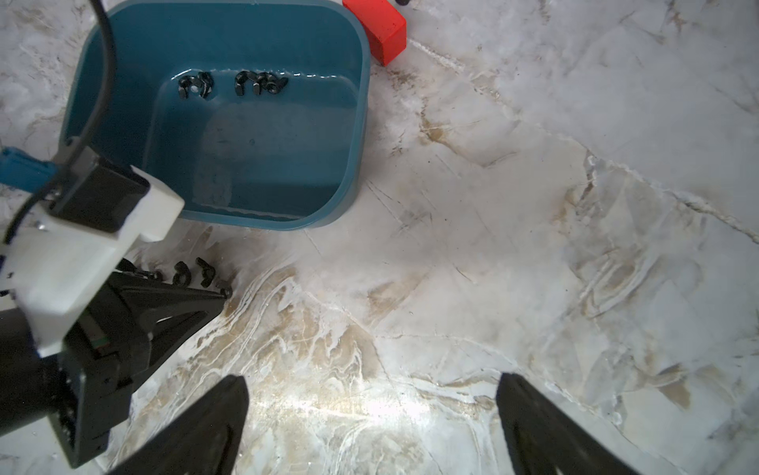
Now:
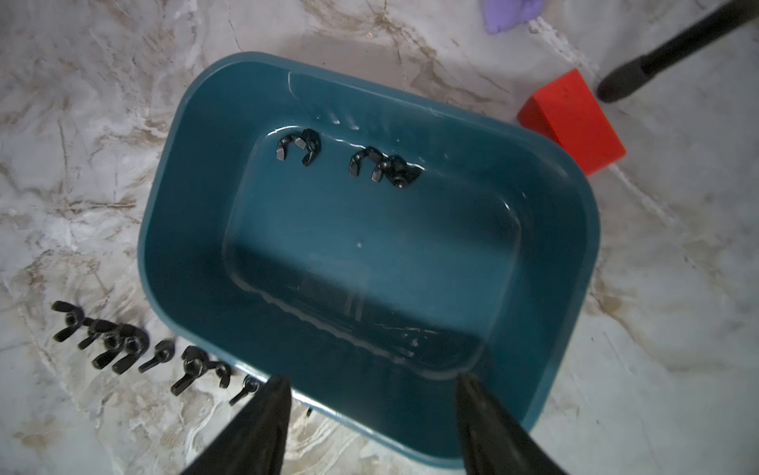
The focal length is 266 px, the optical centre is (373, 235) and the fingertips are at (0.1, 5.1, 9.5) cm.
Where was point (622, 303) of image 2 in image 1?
[443, 131]
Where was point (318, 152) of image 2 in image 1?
[212, 86]
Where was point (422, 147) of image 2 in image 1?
[278, 54]
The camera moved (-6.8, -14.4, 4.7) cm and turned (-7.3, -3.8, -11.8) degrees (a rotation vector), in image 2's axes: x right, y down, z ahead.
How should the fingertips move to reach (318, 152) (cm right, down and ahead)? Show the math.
In image 1: (212, 86)
Lens distortion: small
With the camera's turn undone = (212, 86) rotated by (7.3, 3.8, 11.8) degrees = (260, 13)
Shift in y = 13 - 152 = -139 px
Pixels from centre = 13 - 235 = -222 px
Depth = (focal length * move down - pixels from centre * move ahead) / shift = (266 * (-14.4) - (-222) * 4.7) / (-139) = (-3830.4 - (-1043.4)) / (-139) = -2787 / (-139) = 20.1 cm
Right of the camera ~ -4.2 cm
Down from the camera ~ -5.8 cm
From the fingertips = (right, down, depth) - fingertips = (-4.2, -5.8, 20.1) - (0.1, 5.1, 9.5) = (-4.3, -10.9, 10.6) cm
Would the fingertips close on that exact spot? no
